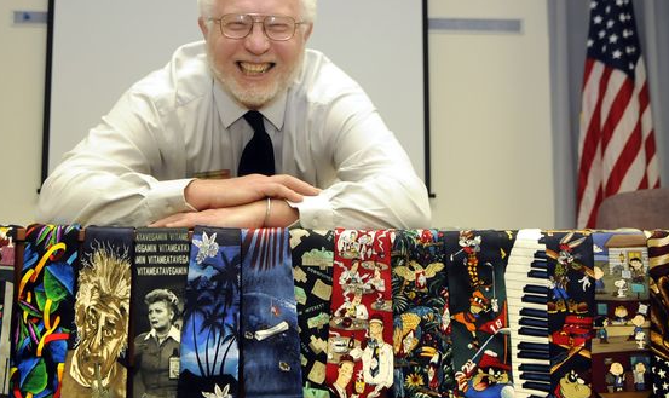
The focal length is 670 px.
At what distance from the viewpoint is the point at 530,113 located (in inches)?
126

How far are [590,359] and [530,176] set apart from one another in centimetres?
239

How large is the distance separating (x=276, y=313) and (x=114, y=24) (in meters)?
2.53

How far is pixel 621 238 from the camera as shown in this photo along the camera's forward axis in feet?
2.98

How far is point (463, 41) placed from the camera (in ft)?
10.4

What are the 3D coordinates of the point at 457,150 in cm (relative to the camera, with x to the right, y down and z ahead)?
(56, -22, 313)

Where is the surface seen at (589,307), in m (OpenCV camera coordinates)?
(0.33, 0.14, 0.89)

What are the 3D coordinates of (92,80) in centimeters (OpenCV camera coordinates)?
(-110, -54, 297)

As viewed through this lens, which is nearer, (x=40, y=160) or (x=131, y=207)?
(x=131, y=207)

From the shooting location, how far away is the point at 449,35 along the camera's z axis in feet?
10.4

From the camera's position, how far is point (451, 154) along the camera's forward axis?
3.12 meters

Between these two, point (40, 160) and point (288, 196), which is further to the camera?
point (40, 160)

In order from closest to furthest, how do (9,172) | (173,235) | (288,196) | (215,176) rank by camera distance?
(173,235), (288,196), (215,176), (9,172)

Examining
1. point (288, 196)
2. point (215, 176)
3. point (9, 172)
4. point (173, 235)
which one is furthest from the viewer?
point (9, 172)

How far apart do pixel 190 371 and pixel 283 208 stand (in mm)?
395

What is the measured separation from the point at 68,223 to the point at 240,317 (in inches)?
19.5

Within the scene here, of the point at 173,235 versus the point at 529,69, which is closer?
the point at 173,235

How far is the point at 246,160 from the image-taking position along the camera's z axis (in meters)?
1.53

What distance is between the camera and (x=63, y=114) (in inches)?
116

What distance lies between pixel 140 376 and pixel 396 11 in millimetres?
2578

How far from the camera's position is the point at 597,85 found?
3059 mm

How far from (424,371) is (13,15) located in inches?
114

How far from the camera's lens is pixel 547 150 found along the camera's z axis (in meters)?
3.19
